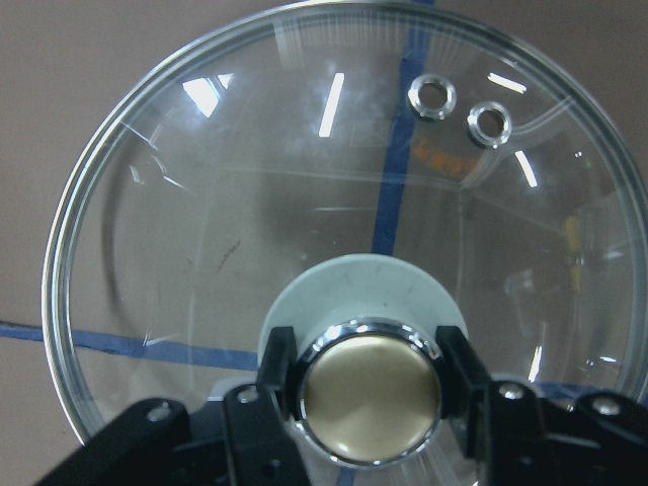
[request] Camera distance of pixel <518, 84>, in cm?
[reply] It's about 20 cm away.
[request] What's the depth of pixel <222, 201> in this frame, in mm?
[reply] 211 mm, roughly.
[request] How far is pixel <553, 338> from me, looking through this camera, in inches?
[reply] Its depth is about 9 in.
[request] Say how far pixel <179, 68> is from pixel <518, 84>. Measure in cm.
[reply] ~14 cm
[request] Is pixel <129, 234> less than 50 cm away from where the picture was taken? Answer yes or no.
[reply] Yes
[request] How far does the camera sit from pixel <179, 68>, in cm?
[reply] The camera is 20 cm from pixel <179, 68>.
